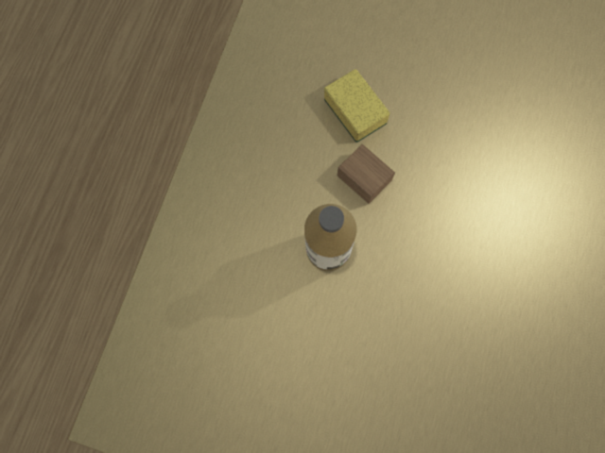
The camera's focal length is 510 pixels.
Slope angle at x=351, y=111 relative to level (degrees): 1 degree
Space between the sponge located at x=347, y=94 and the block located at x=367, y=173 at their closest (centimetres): 1.8 cm
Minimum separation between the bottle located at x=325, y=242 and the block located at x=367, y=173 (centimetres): 6.1 cm
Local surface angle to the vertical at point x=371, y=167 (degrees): 90 degrees
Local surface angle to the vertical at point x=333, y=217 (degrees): 90 degrees
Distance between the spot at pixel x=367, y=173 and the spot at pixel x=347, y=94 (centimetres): 13.4 cm
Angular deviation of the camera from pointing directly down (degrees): 15 degrees
